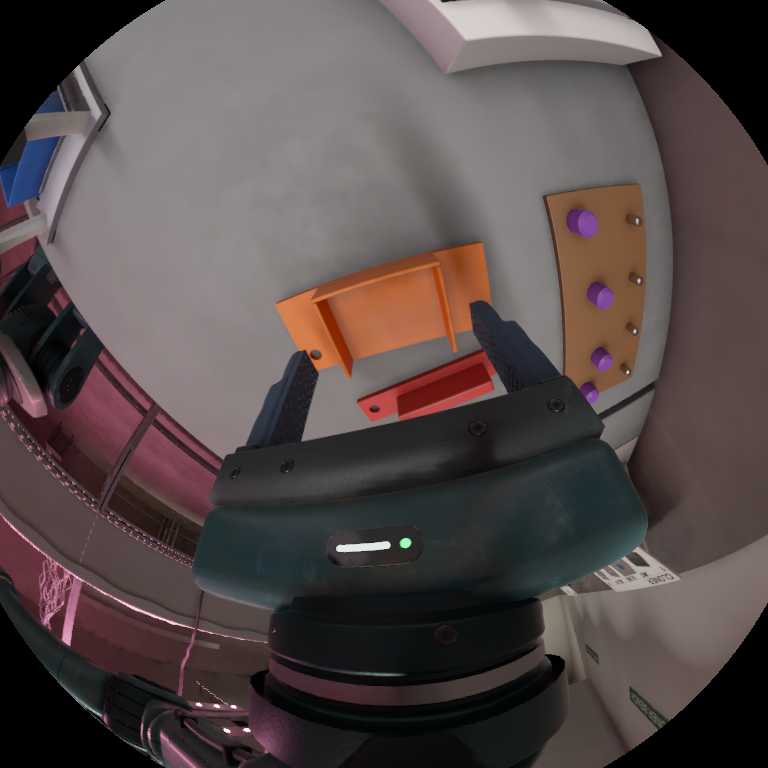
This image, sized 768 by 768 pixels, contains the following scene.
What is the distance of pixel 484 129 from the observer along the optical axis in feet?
0.34

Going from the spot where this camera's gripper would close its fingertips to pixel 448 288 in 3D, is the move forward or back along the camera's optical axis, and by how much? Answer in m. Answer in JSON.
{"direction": "forward", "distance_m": 0.021}

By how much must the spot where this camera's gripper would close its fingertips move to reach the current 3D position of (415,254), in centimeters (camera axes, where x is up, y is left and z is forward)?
(6.1, -1.8, 1.1)

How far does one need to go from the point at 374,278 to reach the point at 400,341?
63 millimetres

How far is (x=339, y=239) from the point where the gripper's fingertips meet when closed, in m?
0.08

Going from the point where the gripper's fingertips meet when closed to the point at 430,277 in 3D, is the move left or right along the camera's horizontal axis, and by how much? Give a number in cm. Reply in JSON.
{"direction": "right", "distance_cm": 2.8}

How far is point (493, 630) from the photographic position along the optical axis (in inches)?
0.99

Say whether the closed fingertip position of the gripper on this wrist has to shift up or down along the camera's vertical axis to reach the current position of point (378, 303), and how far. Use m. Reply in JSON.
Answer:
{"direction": "up", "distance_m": 0.030}

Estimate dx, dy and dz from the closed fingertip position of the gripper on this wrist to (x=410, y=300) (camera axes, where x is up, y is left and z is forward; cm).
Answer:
(3.2, -1.6, 2.6)

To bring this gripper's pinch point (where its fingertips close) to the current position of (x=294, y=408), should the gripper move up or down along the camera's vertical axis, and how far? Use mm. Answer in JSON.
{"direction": "down", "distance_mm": 37}

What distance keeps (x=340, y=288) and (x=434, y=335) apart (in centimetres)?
8.1

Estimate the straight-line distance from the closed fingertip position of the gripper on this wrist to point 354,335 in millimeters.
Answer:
51

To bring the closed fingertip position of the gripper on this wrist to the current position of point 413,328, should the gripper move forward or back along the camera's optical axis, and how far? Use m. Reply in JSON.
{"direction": "forward", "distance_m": 0.040}

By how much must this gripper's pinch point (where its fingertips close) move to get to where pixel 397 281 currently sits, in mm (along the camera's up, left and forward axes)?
(43, -6, 18)

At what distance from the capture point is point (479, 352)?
20.6cm

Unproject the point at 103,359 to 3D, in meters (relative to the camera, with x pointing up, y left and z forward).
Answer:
(0.175, 2.009, 1.139)

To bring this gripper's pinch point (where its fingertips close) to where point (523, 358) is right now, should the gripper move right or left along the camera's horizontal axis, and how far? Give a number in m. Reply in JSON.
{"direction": "right", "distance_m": 0.049}

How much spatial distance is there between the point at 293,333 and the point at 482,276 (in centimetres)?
14.3

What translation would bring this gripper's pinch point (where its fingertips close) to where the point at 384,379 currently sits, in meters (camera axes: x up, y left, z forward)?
(-0.022, 0.002, 0.077)

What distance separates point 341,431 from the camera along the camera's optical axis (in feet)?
0.88
